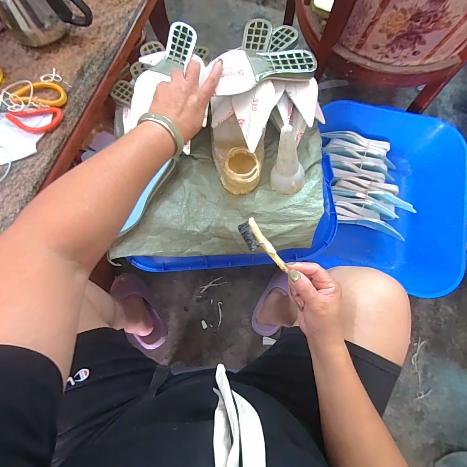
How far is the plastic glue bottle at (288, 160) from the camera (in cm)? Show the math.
Endpoints: (287, 124), (287, 194)
Real size ≈ 13.1 cm
Apparent size = 194 - 124 = 70 px
Focal length ≈ 260 px
Distance = focal length · real size / apparent size = 260 · 13.1 / 70 = 48.7 cm
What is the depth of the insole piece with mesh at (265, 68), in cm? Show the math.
Endpoints: (206, 72), (310, 52)
Real size ≈ 18.4 cm
Apparent size = √((310 - 206)² + (72 - 52)²) = 106 px
Distance = focal length · real size / apparent size = 260 · 18.4 / 106 = 45.1 cm
